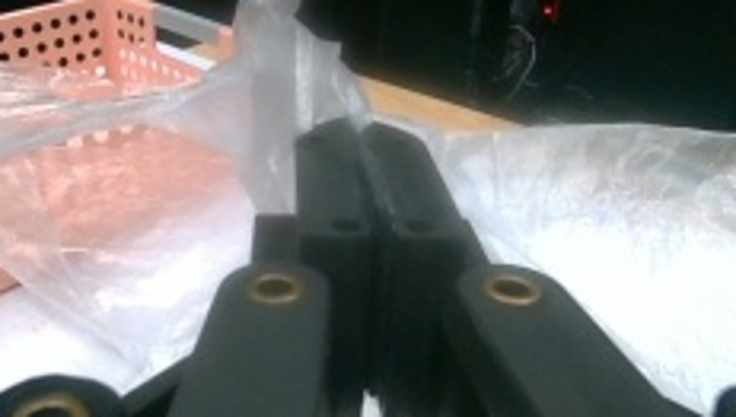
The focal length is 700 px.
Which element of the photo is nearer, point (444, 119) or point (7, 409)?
point (7, 409)

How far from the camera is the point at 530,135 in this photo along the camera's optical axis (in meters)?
0.485

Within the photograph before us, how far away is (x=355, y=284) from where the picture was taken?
0.279 ft

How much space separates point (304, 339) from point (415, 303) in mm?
20

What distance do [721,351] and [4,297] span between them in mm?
333

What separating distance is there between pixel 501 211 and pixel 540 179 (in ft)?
0.158

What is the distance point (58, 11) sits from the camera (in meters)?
0.500

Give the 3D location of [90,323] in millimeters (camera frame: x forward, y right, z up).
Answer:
(306, -126, -52)

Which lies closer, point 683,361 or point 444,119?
point 683,361

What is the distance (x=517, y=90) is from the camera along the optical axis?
2.015 metres

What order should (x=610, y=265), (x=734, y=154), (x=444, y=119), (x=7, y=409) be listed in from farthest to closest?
(x=444, y=119), (x=734, y=154), (x=610, y=265), (x=7, y=409)

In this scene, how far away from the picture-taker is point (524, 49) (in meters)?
1.975

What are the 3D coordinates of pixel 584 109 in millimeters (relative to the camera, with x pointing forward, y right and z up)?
(1937, 583, 273)

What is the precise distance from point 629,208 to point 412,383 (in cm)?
36.1

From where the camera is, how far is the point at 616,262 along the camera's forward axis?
0.370m

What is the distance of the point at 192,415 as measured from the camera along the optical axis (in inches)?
2.22

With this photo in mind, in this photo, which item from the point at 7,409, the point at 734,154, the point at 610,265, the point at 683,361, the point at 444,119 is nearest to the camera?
the point at 7,409

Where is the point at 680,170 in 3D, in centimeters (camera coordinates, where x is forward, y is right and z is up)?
(43.3, 18.5, 2.4)

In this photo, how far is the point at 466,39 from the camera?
1.857 meters

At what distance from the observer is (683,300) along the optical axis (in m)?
0.344

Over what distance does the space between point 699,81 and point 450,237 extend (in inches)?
71.53

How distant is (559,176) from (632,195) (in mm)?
43
